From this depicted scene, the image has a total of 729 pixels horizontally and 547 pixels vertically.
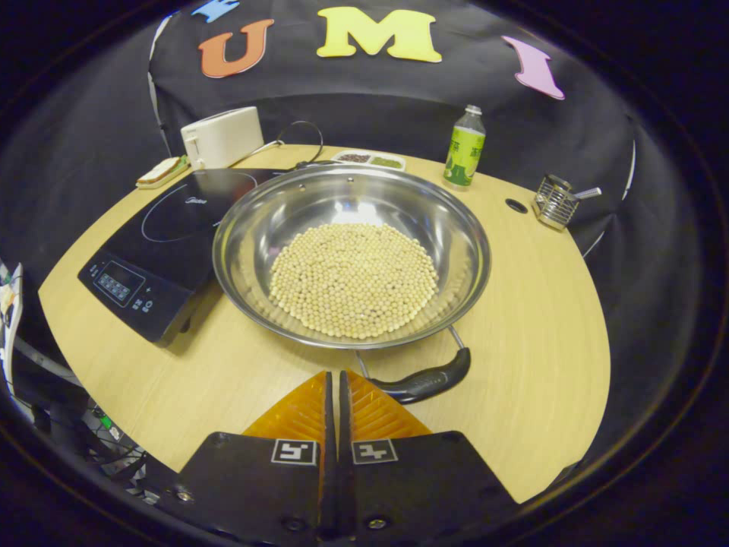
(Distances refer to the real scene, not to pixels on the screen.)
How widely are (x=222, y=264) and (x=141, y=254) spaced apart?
15.7cm

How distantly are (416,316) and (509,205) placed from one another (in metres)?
0.399

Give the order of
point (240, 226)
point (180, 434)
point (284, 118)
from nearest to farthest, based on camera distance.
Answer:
point (180, 434)
point (240, 226)
point (284, 118)

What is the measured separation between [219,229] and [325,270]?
123 millimetres

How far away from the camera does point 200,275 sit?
8.03 inches

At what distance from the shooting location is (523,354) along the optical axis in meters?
0.218

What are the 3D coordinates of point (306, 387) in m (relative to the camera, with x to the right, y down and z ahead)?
(-0.030, 0.072, 0.118)

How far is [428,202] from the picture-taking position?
0.297 metres

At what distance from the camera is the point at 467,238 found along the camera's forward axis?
0.252 meters

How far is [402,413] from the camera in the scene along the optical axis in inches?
3.79

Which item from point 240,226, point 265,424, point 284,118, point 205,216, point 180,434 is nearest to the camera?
point 265,424

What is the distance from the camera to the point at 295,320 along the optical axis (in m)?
0.215

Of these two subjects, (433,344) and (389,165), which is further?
(389,165)

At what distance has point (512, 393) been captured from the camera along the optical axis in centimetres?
18.7

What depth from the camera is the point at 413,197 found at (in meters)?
0.307

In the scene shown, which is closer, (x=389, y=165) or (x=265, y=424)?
(x=265, y=424)

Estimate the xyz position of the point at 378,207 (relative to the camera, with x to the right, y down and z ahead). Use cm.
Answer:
(2.1, -10.3, 32.4)

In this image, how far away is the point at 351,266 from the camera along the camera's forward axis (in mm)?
270

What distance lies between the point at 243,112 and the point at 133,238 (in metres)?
0.473

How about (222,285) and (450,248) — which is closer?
(222,285)

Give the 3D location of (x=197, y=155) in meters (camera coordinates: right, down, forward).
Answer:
(-0.379, -0.326, 0.410)

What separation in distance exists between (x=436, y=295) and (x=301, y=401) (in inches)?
7.33

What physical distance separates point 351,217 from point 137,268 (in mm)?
288
